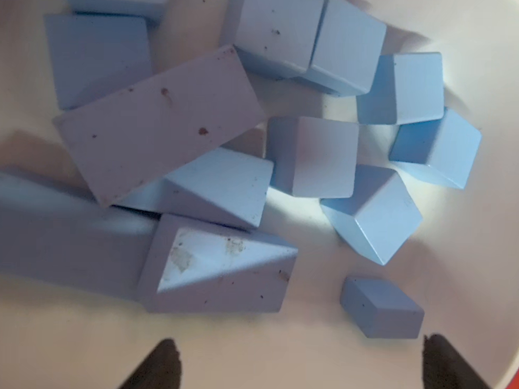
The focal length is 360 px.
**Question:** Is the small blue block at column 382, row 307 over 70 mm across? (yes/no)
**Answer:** no

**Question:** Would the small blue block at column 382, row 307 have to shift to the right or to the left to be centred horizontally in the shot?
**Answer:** left

